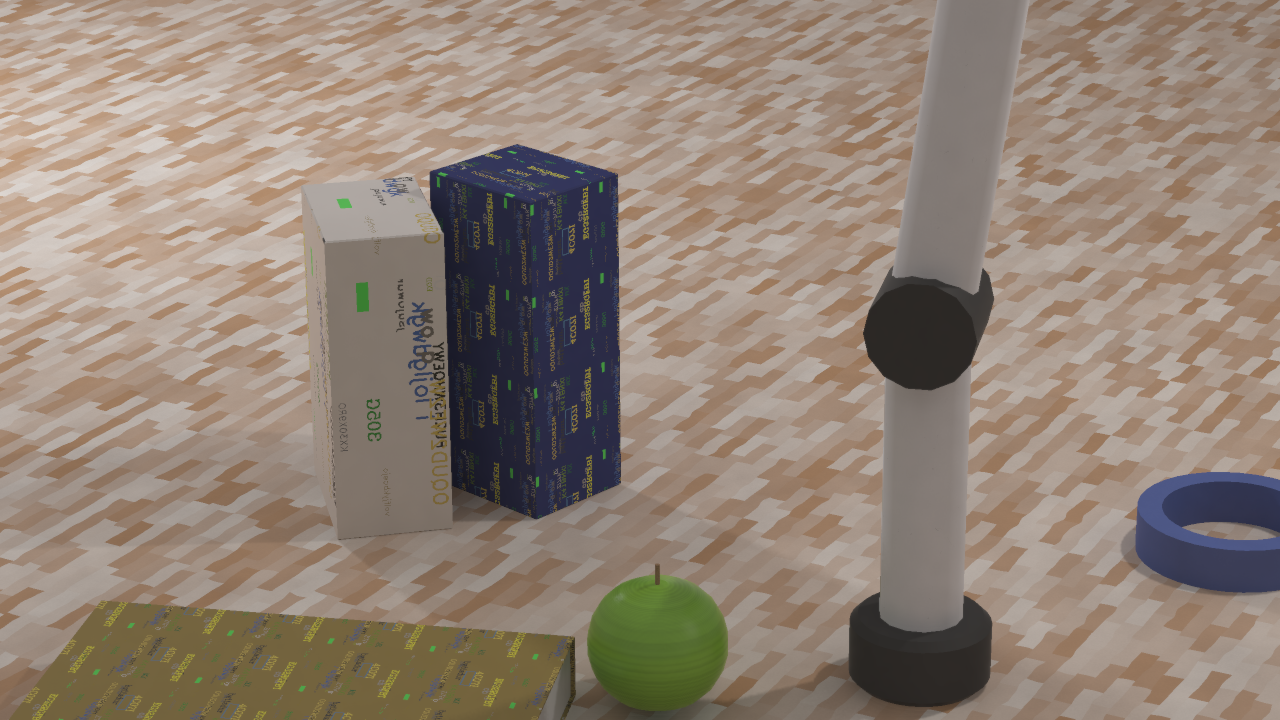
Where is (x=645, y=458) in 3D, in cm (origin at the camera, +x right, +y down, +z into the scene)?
(0.3, 5.6, 182.1)

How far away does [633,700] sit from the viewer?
151.4 centimetres

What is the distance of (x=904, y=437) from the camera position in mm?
1501

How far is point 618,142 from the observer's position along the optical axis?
2377 millimetres

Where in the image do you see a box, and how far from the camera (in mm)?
[531, 327], 1701 mm

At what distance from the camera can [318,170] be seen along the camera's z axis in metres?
2.32

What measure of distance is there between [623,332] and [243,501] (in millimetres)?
333

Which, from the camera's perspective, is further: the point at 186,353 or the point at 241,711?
the point at 186,353

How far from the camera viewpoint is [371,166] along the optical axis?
232.7 cm

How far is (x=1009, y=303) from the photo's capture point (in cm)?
205.3

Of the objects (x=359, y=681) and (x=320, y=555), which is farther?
(x=320, y=555)

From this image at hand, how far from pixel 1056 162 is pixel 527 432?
2.376 ft

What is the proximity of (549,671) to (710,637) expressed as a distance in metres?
0.08

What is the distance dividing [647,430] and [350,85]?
747 millimetres

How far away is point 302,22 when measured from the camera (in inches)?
106.10

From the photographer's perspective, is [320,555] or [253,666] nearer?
[253,666]

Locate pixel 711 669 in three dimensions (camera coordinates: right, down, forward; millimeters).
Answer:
(34, 147, 1513)

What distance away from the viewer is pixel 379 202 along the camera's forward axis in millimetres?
1716
